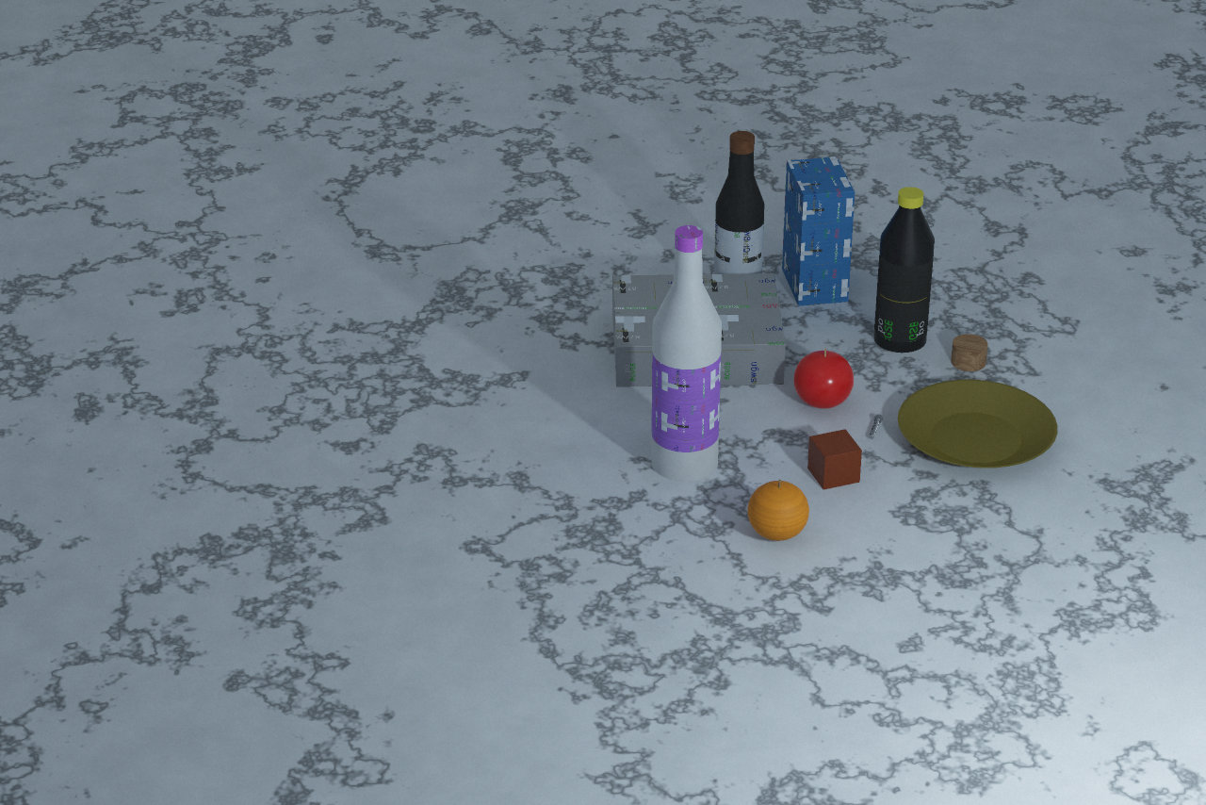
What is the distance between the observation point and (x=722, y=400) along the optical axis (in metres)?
2.926

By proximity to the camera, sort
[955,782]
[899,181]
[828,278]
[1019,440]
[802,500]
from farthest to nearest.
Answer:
[899,181] > [828,278] > [1019,440] > [802,500] > [955,782]

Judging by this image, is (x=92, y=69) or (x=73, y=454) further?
(x=92, y=69)

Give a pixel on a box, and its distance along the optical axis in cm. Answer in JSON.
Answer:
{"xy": [818, 231], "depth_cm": 304.8}

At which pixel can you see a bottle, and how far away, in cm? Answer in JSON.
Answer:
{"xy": [686, 369], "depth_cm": 270.4}

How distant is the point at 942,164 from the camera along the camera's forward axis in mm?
3418

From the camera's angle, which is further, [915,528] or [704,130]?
[704,130]

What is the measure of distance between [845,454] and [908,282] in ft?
0.988

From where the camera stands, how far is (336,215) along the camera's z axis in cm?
330.2

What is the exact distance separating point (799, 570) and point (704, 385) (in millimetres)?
234

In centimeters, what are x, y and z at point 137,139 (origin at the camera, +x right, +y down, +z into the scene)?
(-65.8, -37.0, 348.6)

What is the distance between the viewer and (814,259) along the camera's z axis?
3.069 m

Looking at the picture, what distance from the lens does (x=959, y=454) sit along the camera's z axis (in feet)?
9.260

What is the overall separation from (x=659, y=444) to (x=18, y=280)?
0.921m

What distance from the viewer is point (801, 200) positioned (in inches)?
119.31

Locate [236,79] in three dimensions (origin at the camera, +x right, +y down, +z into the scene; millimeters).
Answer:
(-540, -476, 3646)

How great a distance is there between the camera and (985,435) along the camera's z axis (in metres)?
2.856

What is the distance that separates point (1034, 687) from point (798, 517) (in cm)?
32.8

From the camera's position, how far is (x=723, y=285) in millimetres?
3036
